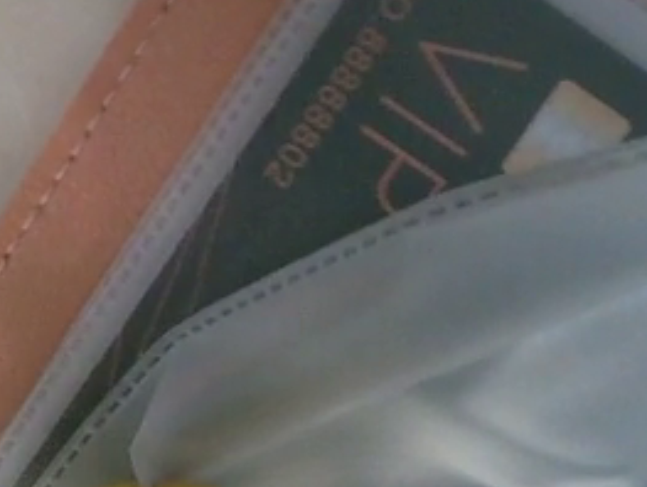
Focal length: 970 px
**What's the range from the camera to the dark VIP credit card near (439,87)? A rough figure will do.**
around 11cm

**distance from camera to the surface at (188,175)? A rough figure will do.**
around 10cm

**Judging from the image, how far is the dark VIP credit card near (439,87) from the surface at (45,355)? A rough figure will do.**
around 5cm

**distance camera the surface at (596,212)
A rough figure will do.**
around 11cm

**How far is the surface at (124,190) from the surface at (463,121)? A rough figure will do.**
around 4cm

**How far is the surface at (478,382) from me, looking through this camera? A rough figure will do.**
around 11cm

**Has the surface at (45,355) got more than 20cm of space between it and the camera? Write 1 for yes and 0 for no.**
0

